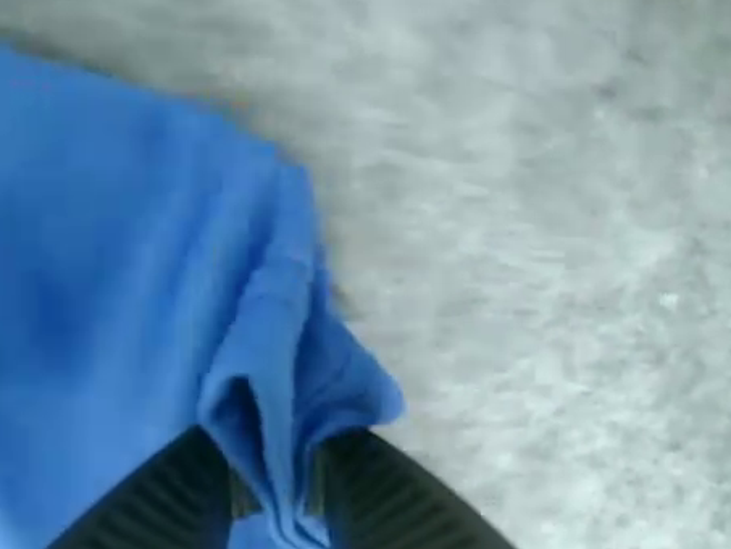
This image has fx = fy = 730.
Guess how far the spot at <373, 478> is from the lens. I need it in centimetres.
Looks like 11.0 centimetres.
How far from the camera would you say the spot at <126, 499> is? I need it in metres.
Estimated at 0.099 metres.
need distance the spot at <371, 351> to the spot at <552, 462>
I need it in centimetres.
4.6 centimetres
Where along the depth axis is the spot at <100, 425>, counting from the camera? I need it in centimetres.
The depth is 12.5 centimetres.
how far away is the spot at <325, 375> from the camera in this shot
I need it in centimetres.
12.1 centimetres or so.
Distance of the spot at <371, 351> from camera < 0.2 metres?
Yes.
